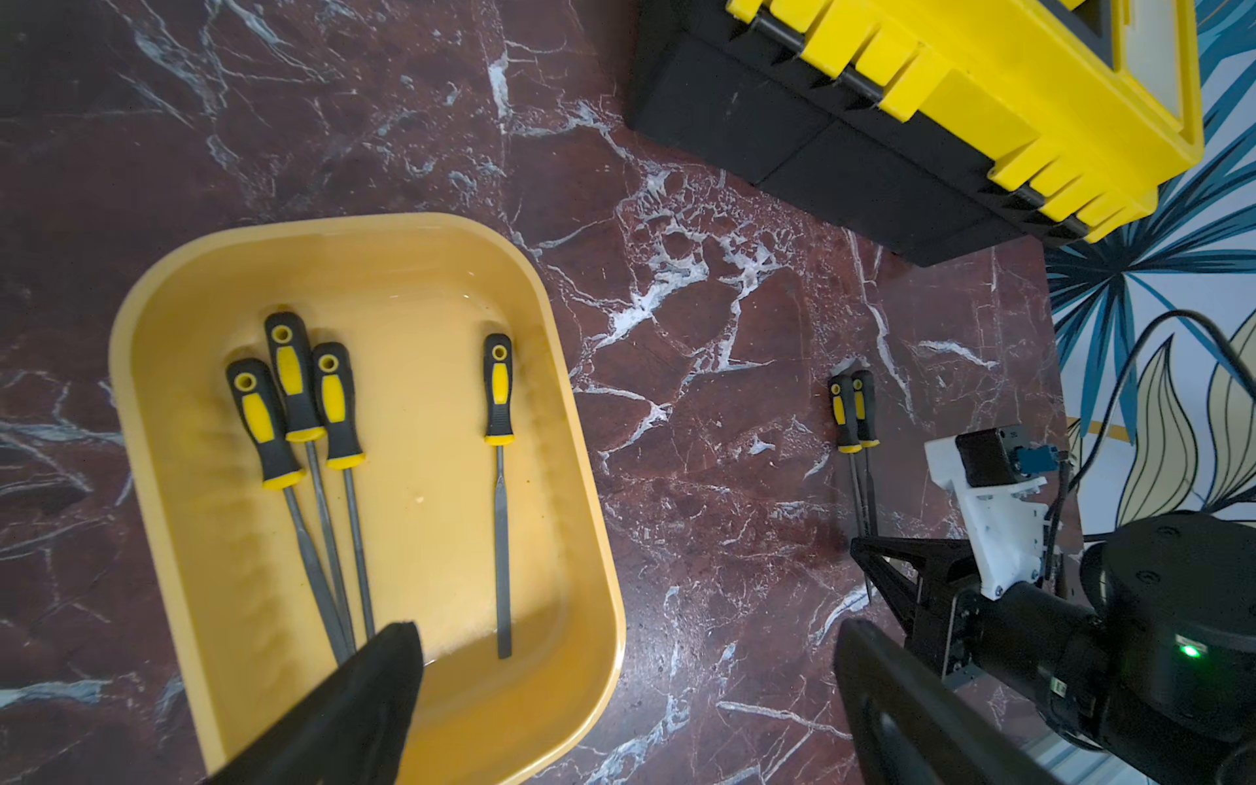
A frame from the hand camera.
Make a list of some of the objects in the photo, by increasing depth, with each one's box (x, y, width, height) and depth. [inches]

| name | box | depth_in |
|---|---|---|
| yellow plastic tray | [110, 214, 515, 569] | 10.0 |
| black and yellow toolbox | [625, 0, 578, 266] | 10.2 |

